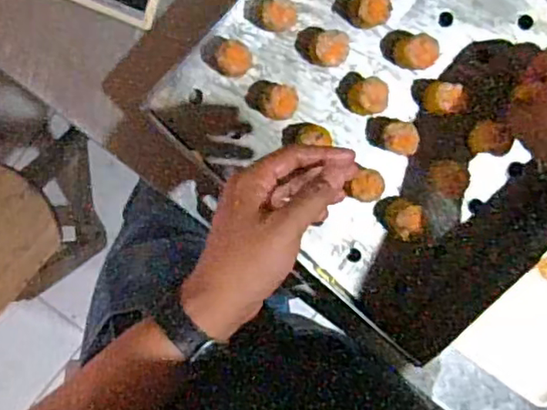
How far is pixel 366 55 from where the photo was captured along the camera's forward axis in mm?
587

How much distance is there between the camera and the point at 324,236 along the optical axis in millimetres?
622

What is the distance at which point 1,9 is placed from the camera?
526 millimetres

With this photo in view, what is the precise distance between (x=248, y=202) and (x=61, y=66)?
0.276 metres

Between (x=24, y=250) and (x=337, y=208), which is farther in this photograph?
(x=24, y=250)

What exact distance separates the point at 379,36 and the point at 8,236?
640 millimetres

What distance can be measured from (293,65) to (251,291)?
0.271m

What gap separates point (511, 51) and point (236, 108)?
26.8cm

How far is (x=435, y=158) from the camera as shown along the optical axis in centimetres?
61.1

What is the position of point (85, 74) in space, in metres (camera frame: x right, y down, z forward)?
(-0.189, -0.131, 0.562)

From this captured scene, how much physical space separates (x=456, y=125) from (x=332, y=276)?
0.628 ft

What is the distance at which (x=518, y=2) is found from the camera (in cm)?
59.2

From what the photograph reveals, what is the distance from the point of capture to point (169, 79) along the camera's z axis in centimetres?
56.3

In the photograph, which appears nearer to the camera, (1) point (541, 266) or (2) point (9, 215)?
(1) point (541, 266)

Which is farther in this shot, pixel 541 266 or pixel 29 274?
pixel 29 274

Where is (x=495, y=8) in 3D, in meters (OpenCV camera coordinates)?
(0.208, -0.191, 0.591)

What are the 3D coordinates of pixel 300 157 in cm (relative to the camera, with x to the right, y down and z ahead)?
(1.7, -3.7, 44.6)

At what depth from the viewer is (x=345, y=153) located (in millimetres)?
452

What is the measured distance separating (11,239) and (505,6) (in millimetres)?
741

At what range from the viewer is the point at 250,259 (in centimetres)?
40.2

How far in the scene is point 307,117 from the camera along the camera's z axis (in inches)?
23.63
